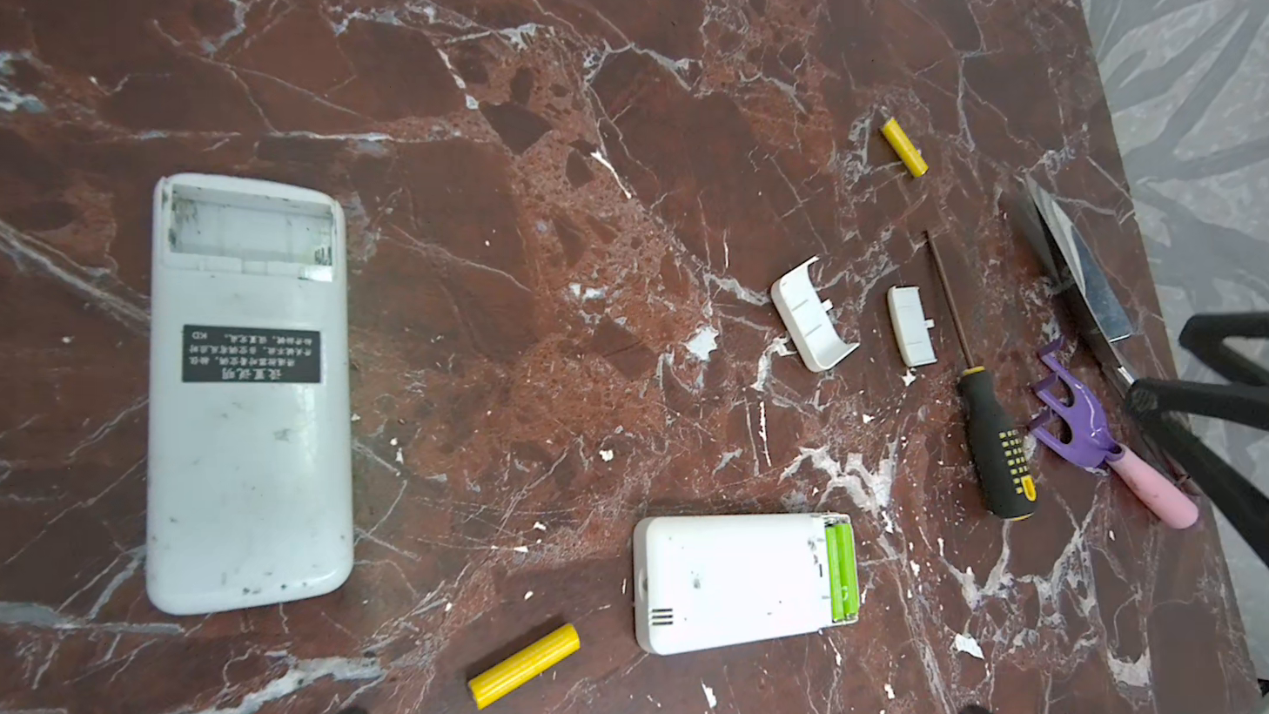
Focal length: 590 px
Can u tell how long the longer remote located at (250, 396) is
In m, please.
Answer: Estimated 0.134 m.
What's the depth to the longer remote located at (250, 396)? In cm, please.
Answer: Roughly 19.0 cm.
